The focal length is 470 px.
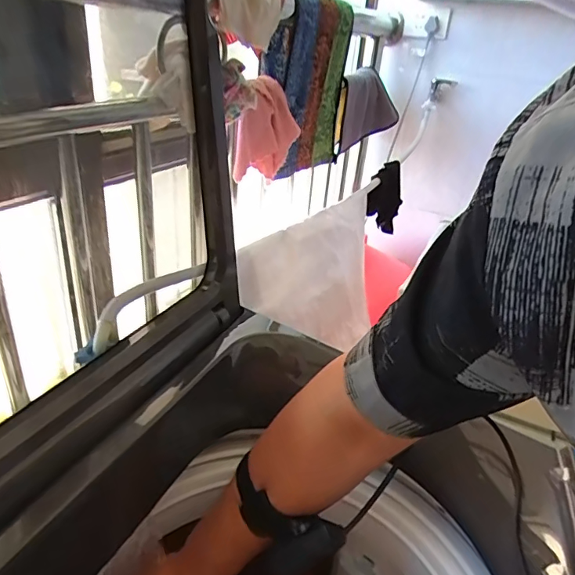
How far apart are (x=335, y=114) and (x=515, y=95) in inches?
22.92

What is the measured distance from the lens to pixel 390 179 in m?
1.22

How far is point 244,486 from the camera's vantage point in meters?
0.45

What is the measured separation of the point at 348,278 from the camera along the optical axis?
3.058 feet

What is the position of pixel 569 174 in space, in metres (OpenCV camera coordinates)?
(0.140, -0.056, 0.233)

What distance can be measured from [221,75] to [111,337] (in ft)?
1.19

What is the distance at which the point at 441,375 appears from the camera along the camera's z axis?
319 millimetres

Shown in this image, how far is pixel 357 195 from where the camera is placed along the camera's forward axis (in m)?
1.04

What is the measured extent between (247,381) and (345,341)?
400 mm

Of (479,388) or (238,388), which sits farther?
(238,388)

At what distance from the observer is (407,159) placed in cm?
130.1

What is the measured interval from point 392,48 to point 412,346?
4.074ft

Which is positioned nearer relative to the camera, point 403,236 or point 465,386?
point 465,386

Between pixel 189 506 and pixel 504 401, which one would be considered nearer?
pixel 504 401

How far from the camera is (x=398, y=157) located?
4.174 feet

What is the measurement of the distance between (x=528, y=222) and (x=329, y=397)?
0.23m

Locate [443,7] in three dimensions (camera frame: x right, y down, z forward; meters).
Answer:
(0.410, -0.738, 1.242)

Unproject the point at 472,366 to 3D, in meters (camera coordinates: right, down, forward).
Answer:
(0.120, 0.051, 0.306)

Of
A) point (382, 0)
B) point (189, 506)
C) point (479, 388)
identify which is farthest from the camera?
point (382, 0)

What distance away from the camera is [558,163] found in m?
0.24

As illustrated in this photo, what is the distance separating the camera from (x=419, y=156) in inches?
52.20

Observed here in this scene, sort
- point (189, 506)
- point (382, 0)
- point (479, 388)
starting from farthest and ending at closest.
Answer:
point (382, 0) > point (189, 506) > point (479, 388)

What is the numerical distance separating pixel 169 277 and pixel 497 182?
435 mm
